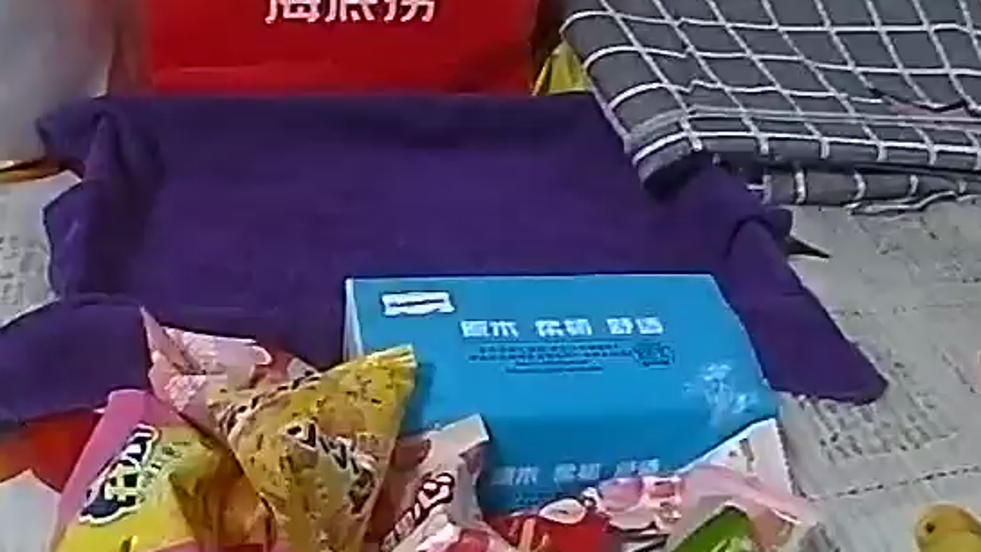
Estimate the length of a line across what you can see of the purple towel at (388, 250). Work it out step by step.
Real span ≈ 35.2 cm
Endpoints: (52, 258), (784, 242)
Span in pixels = √((784 − 52)² + (258 − 242)²) = 732 px
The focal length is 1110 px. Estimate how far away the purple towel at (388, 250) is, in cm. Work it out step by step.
Distance = focal length × real span ÷ span in pixels = 1110 × 35.2 ÷ 732 = 53.4 cm
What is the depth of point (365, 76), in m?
0.64
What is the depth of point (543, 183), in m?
0.61
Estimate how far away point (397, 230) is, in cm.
57.2
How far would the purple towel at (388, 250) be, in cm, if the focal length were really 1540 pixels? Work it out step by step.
Distance = focal length × real span ÷ span in pixels = 1540 × 35.2 ÷ 732 = 74.1 cm
